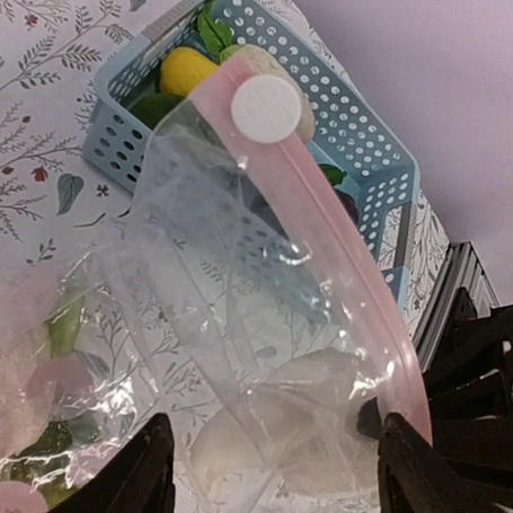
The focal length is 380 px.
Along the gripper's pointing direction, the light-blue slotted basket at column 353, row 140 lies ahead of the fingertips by 14 in.
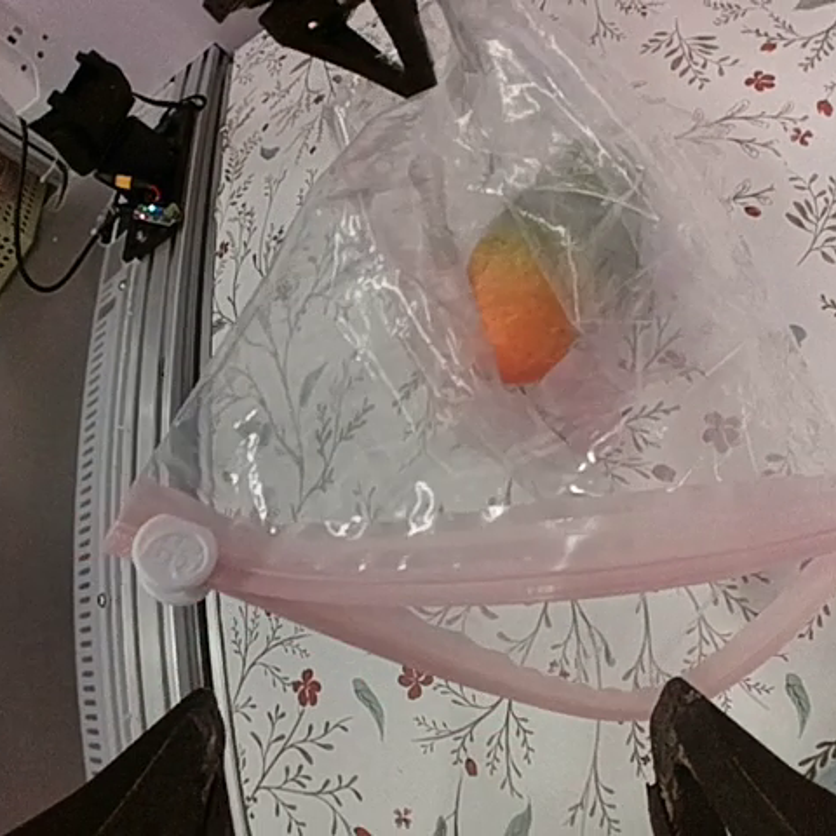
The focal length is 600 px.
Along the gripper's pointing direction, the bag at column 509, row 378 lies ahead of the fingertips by 7 in.
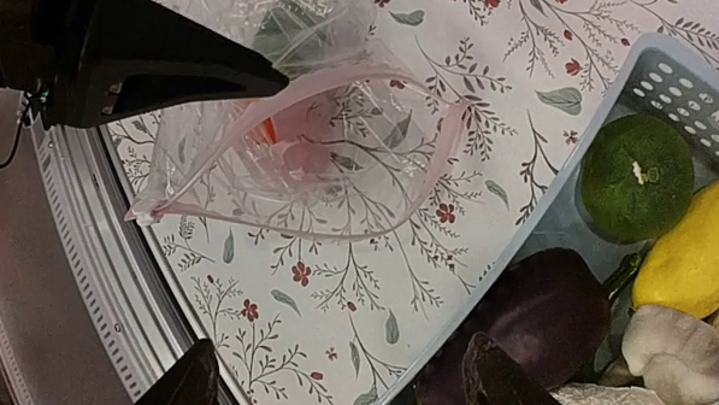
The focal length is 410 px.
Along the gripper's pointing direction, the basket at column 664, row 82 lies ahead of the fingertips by 4 in.
